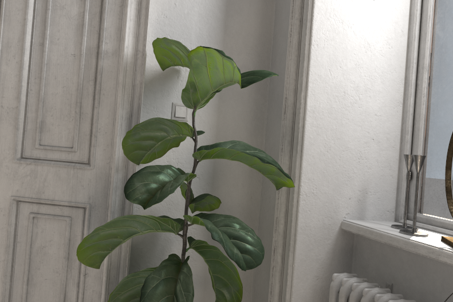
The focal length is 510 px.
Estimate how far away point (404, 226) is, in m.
1.930
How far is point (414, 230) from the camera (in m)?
1.802
